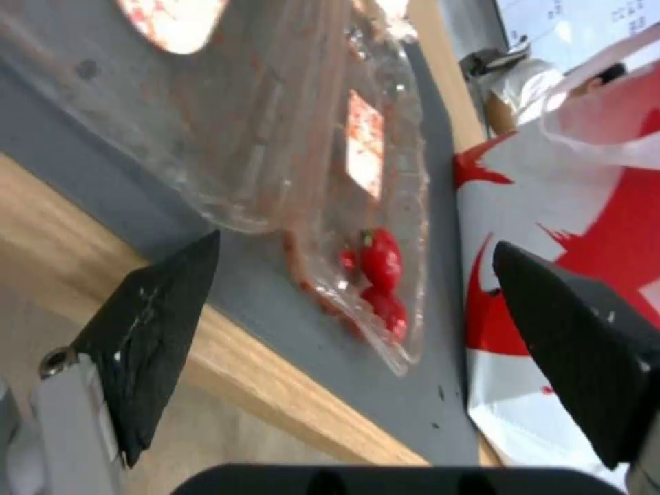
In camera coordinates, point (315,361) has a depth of 15.6 cm.
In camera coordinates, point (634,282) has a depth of 24.3 cm.
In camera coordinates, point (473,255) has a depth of 35.9 cm.
